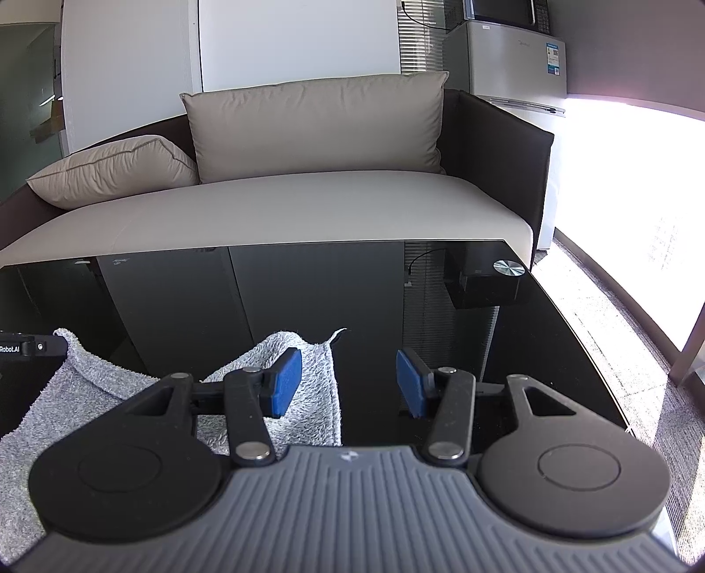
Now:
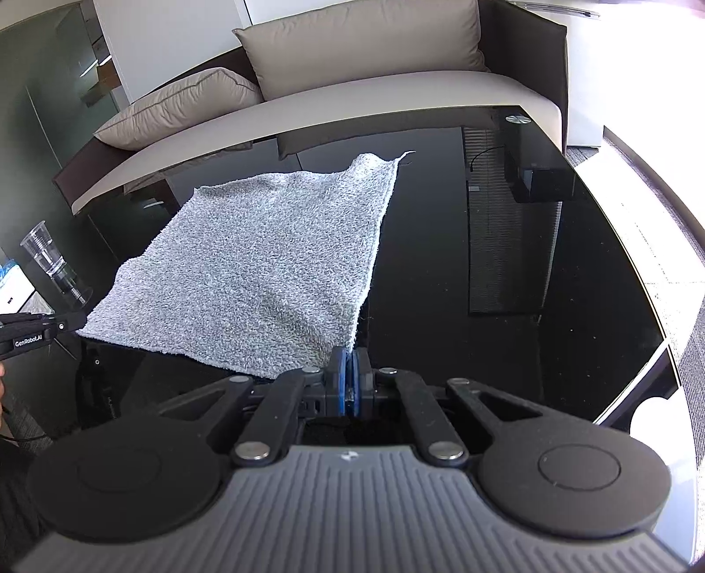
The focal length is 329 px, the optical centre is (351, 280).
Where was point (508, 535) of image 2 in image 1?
on the gripper
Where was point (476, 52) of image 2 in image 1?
[434, 151]
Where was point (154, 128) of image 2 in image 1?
[84, 190]
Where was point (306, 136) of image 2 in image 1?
[235, 266]
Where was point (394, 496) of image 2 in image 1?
on the gripper
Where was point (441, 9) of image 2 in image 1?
[404, 100]
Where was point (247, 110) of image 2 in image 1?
[180, 193]
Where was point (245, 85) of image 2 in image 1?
[182, 161]
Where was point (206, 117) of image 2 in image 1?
[137, 191]
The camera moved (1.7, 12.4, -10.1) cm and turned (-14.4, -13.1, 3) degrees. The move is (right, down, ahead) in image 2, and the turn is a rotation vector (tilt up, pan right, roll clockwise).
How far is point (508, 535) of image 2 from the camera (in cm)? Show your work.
In image 1: it moves with the camera, so can't triangulate
Depth ≈ 3.5 cm
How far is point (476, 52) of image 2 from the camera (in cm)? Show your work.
In image 1: (434, 151)
Lens distortion: too large to triangulate
Depth ≈ 92.8 cm
